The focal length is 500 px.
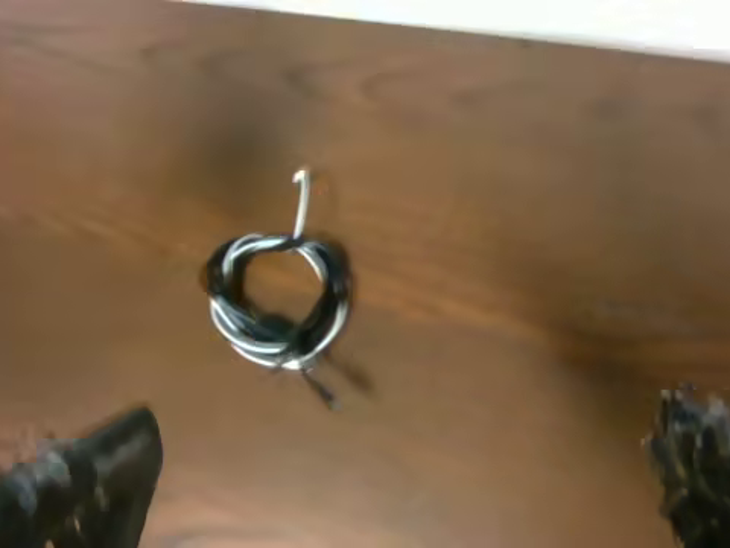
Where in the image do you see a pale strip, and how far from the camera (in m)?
(599, 23), 0.489 m

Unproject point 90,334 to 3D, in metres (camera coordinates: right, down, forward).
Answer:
(-0.239, 0.053, 0.446)

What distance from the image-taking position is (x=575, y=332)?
378mm

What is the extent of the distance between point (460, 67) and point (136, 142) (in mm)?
358

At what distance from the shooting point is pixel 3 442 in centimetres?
41.4

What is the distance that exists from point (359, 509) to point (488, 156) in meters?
0.327

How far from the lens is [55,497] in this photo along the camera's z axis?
70 mm

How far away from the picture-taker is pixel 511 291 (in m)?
0.401

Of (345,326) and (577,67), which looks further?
(577,67)

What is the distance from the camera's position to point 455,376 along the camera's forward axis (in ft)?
1.239

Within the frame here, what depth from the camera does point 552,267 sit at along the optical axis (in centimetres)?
40.5

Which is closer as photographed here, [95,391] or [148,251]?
[95,391]

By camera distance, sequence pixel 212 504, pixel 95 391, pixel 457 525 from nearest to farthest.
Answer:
pixel 457 525 → pixel 212 504 → pixel 95 391

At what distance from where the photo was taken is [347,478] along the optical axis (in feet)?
1.174

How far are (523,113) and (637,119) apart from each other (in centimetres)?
10.9

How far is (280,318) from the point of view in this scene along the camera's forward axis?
1.389ft

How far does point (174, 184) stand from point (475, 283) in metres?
0.317

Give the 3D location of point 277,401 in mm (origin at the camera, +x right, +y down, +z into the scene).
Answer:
(-67, 99, 392)
